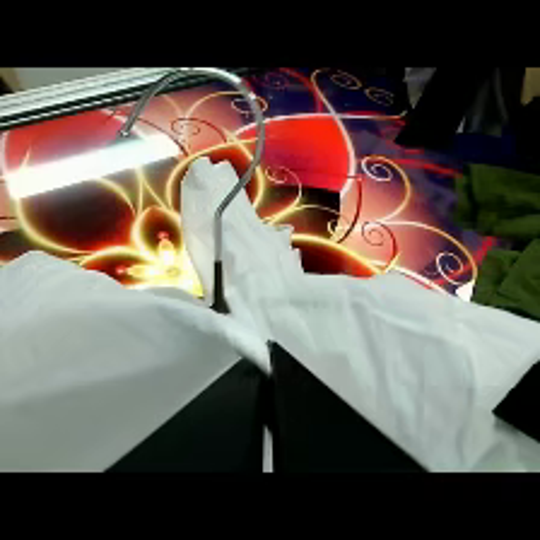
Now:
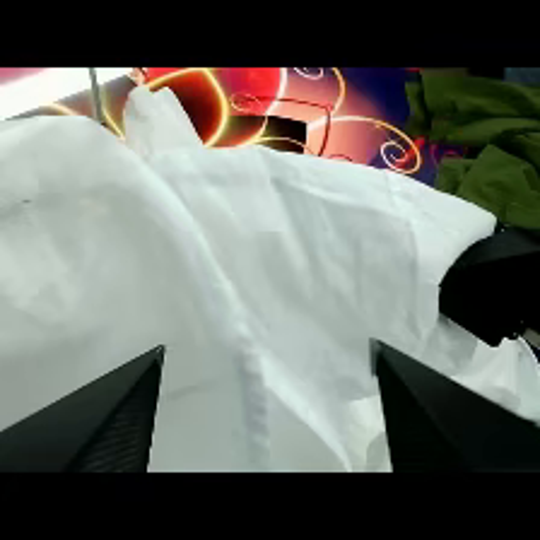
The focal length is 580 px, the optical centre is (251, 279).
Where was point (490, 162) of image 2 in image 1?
[536, 255]
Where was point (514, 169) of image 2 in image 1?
out of view
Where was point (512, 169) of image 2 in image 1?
out of view
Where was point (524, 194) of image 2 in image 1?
out of view
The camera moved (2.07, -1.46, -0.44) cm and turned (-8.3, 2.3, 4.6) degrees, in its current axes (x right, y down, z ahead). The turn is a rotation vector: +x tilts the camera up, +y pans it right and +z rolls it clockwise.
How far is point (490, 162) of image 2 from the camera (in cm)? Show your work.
Match in image 1: (536, 255)
Lens distortion: small
Without the rotation = (536, 255) rotated by (8.3, -2.3, -4.6) degrees = (507, 149)
Disparity in x = 507 - 490 = 17 px
Pixels from centre = 507 - 251 = 256 px
Depth = (focal length · move right - pixels from centre · move ahead) / disparity = (580 · 2.07 - 256 · (-0.44)) / 17 = (1200.6 - (-112.64)) / 17 = 1313.24 / 17 = 77.2 cm
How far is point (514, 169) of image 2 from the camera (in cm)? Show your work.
Match in image 1: out of view, so can't triangulate
Depth ≈ 76.0 cm
